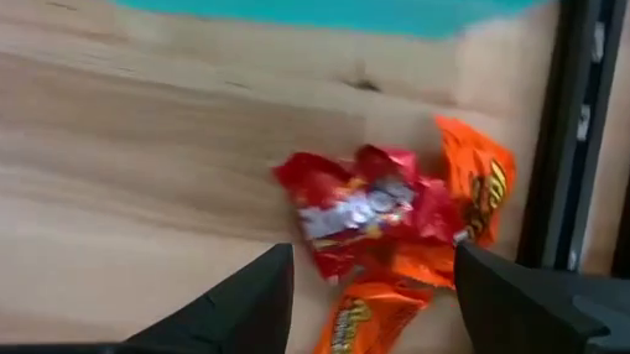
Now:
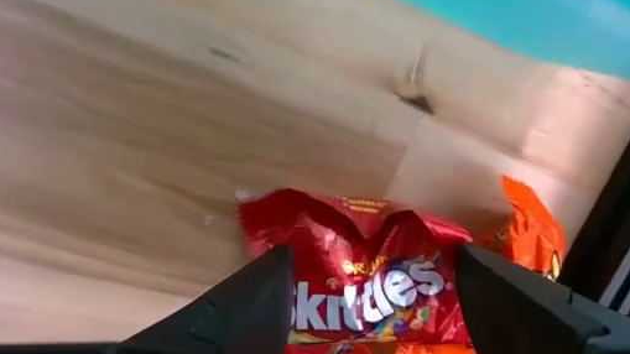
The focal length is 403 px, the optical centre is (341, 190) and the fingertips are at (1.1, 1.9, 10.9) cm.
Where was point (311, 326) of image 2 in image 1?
[325, 233]
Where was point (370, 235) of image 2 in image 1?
[353, 172]
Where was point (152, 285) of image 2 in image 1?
[230, 233]
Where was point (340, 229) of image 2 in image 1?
[334, 173]
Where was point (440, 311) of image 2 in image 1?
[415, 213]
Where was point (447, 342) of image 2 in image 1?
[430, 241]
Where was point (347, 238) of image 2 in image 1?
[338, 177]
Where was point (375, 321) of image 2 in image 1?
[363, 221]
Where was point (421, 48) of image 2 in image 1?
[356, 53]
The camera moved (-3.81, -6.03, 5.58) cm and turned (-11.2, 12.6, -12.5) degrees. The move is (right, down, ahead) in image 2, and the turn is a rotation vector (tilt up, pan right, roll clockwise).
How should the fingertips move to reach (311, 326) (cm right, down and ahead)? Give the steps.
In image 1: (325, 233)
Lens distortion: small
Corrected for the turn = (325, 233) rotated by (11.2, -12.6, 12.5) degrees = (234, 140)
Disparity in y = 140 - 326 = -186 px
Pixels from centre = 140 - 190 = -50 px
Depth = (focal length * move down - pixels from centre * move ahead) / disparity = (403 * (-6.03) - (-50) * 5.58) / (-186) = (-2430.09 - (-279)) / (-186) = -2151.09 / (-186) = 11.6 cm
Right of the camera = (x - centre x) * depth / focal length = (311 - 341) * 11.6 / 403 = -0.9 cm
Down from the camera = (y - centre y) * depth / focal length = (326 - 190) * 11.6 / 403 = 3.9 cm
From the fingertips = (right, down, depth) - fingertips = (-0.9, 3.9, 11.6) - (1.1, 1.9, 10.9) = (-2.0, 2.0, 0.7) cm
Between the fingers? no
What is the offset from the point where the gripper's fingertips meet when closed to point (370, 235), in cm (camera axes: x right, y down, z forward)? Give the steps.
In image 1: (353, 172)
Lens distortion: small
Corrected for the turn = (353, 172) rotated by (11.2, -12.6, 12.5) degrees = (276, 84)
Disparity in y = 84 - 235 = -151 px
Pixels from centre = 84 - 190 = -106 px
Depth = (focal length * move down - pixels from centre * move ahead) / disparity = (403 * (-6.03) - (-106) * 5.58) / (-151) = (-2430.09 - (-591.48)) / (-151) = -1838.61 / (-151) = 12.2 cm
Right of the camera = (x - centre x) * depth / focal length = (370 - 341) * 12.2 / 403 = 0.9 cm
Down from the camera = (y - centre y) * depth / focal length = (235 - 190) * 12.2 / 403 = 1.4 cm
From the fingertips = (right, down, depth) - fingertips = (0.9, 1.4, 12.2) - (1.1, 1.9, 10.9) = (-0.2, -0.5, 1.3) cm
Between the fingers? maybe
